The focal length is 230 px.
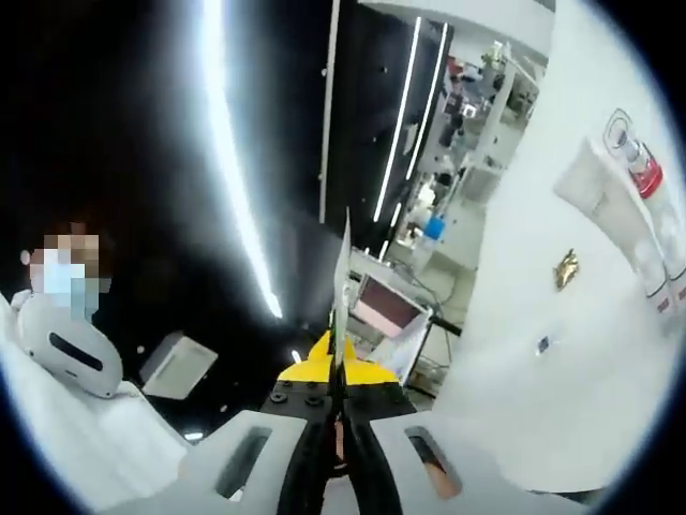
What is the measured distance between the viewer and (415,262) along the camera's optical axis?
11.644 feet

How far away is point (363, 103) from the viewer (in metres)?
3.07

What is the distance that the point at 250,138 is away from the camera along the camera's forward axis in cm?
196.7

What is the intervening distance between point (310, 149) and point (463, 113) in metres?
3.29

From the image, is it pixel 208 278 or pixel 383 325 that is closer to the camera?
pixel 383 325

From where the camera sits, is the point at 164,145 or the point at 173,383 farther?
the point at 173,383

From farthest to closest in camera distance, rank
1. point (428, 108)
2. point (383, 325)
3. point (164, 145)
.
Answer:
point (428, 108), point (164, 145), point (383, 325)

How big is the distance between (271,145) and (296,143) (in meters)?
0.36

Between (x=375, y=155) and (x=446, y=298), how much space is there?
2925 millimetres

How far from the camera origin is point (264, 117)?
6.360 ft

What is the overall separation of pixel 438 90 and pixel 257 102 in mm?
4056

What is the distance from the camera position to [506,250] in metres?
0.56

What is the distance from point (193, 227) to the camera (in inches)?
74.76

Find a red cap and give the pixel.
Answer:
[649, 180]

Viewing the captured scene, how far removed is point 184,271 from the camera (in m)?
2.01

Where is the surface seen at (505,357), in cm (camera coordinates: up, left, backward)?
(-19.1, -32.0, -31.9)

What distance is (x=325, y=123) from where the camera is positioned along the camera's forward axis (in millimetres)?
2560

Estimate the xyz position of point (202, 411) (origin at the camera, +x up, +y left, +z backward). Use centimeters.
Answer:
(-279.7, 250.6, -288.0)
